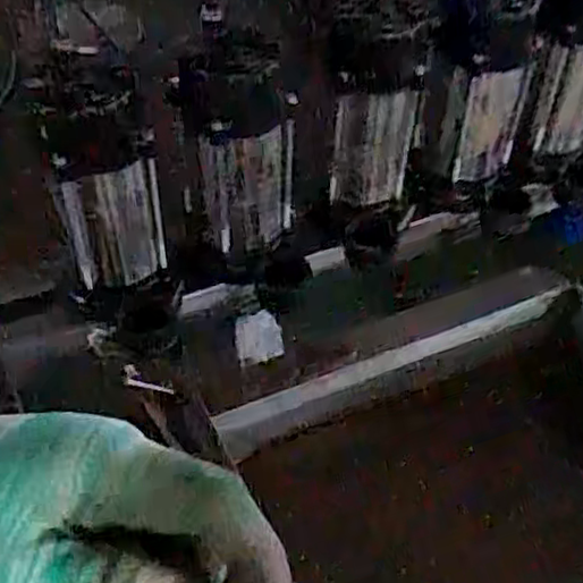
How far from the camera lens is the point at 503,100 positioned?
2.755ft

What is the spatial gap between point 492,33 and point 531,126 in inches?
6.01

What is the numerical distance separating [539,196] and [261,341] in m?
0.397

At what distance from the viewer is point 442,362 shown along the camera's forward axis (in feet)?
2.766

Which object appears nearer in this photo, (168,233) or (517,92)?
(168,233)

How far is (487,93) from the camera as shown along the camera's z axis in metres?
0.822

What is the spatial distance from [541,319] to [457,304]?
9.8cm

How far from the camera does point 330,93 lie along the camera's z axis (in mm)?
744

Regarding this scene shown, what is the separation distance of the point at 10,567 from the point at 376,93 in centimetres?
61.1

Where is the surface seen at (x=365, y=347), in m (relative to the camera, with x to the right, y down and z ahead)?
(0.075, 0.057, 0.785)

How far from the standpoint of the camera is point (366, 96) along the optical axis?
2.503 ft

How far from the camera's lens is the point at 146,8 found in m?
0.619

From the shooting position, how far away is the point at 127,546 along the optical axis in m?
0.256

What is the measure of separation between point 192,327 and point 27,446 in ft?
1.878

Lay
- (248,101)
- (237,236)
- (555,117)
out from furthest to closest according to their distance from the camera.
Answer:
(555,117) → (237,236) → (248,101)

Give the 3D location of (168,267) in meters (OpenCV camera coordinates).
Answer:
(-0.120, -0.023, 0.775)

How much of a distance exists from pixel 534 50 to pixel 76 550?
0.715 meters

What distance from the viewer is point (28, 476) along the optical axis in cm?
25.2

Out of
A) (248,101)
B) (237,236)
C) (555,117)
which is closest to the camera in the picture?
(248,101)

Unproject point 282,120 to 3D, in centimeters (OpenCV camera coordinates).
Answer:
(-0.7, -15.7, 74.2)

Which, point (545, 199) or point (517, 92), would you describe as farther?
point (545, 199)

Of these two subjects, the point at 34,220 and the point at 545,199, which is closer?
the point at 34,220

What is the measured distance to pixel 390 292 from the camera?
905mm
